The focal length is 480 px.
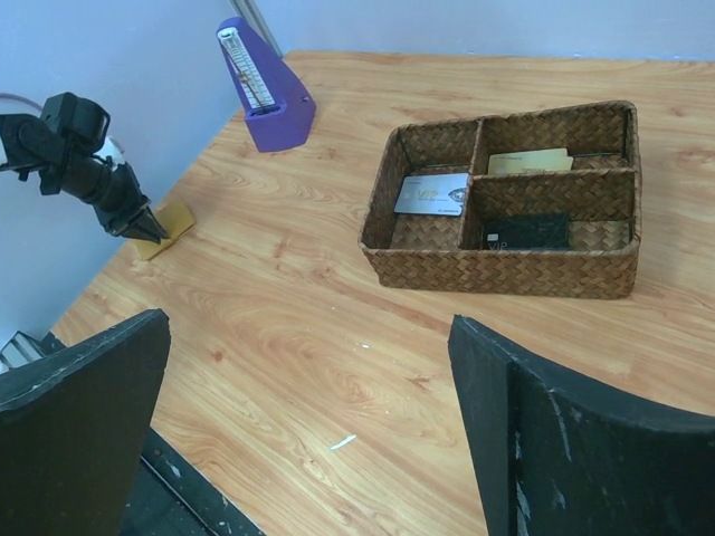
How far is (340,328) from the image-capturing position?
1.829ft

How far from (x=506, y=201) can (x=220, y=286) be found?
39.1 centimetres

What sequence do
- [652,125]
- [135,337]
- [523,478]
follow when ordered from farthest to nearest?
[652,125] > [135,337] > [523,478]

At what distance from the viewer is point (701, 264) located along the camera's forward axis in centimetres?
46.0

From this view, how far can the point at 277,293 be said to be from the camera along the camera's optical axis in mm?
620

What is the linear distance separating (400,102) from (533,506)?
0.727 metres

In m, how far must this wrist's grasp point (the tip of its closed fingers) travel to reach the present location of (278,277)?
0.495

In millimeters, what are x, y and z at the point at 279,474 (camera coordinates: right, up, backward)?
(-80, -210, -484)

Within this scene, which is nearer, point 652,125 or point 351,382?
point 351,382

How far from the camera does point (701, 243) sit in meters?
0.470

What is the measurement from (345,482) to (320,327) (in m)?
0.177

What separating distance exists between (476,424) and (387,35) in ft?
2.700

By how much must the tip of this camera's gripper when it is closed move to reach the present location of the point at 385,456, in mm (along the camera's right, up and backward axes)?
(42, -162, -311)

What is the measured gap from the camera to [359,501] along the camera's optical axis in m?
0.444

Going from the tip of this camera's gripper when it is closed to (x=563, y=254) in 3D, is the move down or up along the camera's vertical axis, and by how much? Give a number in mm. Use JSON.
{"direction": "up", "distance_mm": 29}

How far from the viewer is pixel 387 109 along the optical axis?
0.754 metres

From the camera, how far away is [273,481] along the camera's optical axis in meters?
0.482

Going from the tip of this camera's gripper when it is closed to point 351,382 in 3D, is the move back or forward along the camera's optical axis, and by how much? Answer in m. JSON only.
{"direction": "forward", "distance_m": 0.367}

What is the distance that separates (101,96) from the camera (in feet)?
2.517

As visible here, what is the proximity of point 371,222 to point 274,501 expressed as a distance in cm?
31.0

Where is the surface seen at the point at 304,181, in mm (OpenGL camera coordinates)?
(-82, 132, -728)

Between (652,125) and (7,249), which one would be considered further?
(7,249)

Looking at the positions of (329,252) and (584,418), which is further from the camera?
(329,252)

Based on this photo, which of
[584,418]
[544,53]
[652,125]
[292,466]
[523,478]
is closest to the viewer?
[584,418]

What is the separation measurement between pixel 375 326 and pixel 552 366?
44.4 cm

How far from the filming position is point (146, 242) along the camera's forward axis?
783mm

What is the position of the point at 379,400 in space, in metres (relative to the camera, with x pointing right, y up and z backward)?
(0.021, -0.135, -0.492)
